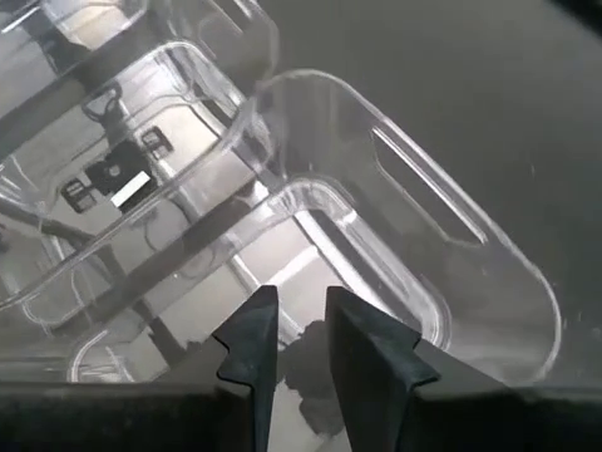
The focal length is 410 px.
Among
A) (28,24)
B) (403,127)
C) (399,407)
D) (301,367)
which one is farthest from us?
(28,24)

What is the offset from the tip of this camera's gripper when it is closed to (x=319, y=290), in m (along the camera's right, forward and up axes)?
(0.011, 0.168, -0.025)

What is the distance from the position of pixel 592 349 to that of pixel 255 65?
0.305 metres

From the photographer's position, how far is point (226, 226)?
293mm

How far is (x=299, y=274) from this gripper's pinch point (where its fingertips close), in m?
0.172

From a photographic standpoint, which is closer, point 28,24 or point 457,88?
point 457,88

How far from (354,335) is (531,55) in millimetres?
325

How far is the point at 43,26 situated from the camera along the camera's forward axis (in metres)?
0.354

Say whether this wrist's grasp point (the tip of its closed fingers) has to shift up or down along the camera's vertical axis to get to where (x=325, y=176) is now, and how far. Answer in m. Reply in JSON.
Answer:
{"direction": "up", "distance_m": 0.054}

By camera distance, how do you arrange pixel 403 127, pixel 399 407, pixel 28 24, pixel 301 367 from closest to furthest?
pixel 399 407
pixel 301 367
pixel 403 127
pixel 28 24

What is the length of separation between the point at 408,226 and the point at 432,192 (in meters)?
0.102

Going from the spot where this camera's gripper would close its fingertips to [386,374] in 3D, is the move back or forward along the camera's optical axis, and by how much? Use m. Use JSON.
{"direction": "back", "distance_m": 0.041}

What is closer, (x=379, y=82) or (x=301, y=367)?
(x=301, y=367)

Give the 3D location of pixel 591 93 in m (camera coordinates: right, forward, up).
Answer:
(0.208, 0.311, 0.096)

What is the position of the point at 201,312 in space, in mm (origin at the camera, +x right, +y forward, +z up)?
(-69, 277, -59)

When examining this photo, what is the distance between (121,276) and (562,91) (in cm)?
35.0

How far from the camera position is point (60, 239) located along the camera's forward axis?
0.298 metres

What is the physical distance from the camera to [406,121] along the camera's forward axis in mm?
311

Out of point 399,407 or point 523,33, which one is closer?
point 399,407

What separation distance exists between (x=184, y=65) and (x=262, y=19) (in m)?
0.077

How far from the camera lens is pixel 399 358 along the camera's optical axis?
69mm

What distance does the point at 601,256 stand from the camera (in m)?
0.278

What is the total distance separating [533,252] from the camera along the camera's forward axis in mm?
280

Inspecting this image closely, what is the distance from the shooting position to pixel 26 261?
11.59 inches

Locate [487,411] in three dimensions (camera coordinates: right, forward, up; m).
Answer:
(0.020, 0.045, -0.020)

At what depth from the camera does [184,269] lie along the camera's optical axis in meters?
0.285

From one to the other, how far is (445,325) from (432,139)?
13.2cm
